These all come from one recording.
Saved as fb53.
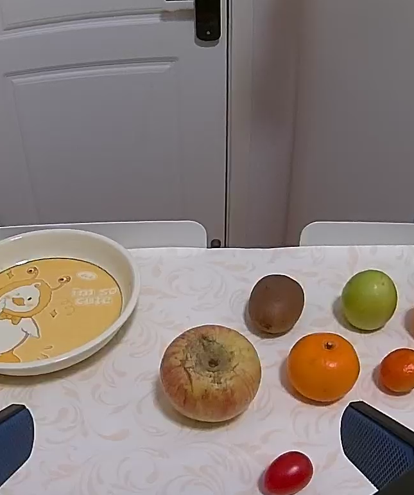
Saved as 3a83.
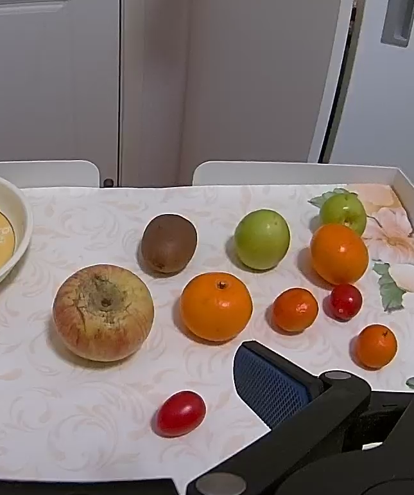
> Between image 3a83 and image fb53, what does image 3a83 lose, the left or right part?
left
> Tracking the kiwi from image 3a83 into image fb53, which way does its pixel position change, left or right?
right
